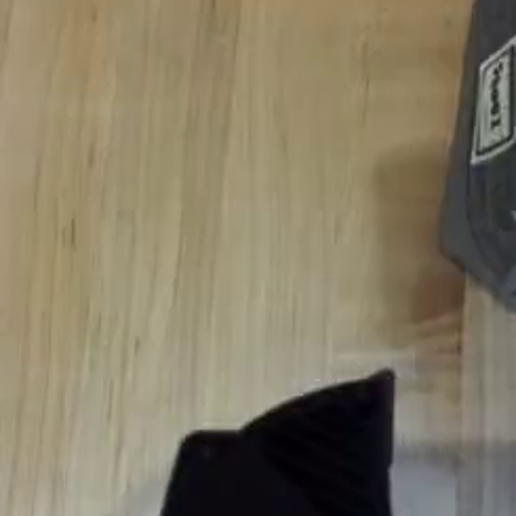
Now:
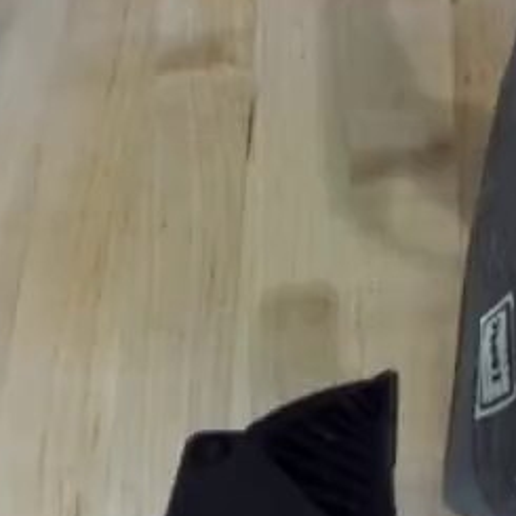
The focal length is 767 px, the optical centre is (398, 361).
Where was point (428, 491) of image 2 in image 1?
[425, 235]
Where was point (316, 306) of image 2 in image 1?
[321, 40]
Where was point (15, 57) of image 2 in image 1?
out of view
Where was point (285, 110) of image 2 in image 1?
out of view
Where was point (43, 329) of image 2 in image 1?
[37, 50]
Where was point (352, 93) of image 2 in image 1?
out of view
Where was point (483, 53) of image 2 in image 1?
out of view
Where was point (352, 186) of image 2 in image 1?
out of view
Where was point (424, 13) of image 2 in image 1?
out of view
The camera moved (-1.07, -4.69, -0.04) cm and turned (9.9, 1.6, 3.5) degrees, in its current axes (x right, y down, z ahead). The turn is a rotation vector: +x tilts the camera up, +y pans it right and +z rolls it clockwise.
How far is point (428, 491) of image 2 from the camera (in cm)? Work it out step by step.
In image 1: (425, 235)
Lens distortion: small
Without the rotation = (425, 235) rotated by (-9.9, -1.6, -3.5) degrees = (400, 368)
Disparity in y = 368 - 491 = -123 px
Pixels from centre = 368 - 361 = 7 px
Depth = (focal length * move down - pixels from centre * move ahead) / disparity = (767 * (-4.69) - 7 * (-0.04)) / (-123) = (-3597.23 - (-0.28)) / (-123) = -3596.95 / (-123) = 29.2 cm
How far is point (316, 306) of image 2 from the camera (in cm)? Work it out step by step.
In image 1: (321, 40)
Lens distortion: small
Without the rotation = (321, 40) rotated by (-9.9, -1.6, -3.5) degrees = (289, 191)
Disparity in y = 191 - 306 = -115 px
Pixels from centre = 191 - 361 = -170 px
Depth = (focal length * move down - pixels from centre * move ahead) / disparity = (767 * (-4.69) - (-170) * (-0.04)) / (-115) = (-3597.23 - 6.8) / (-115) = -3604.03 / (-115) = 31.3 cm
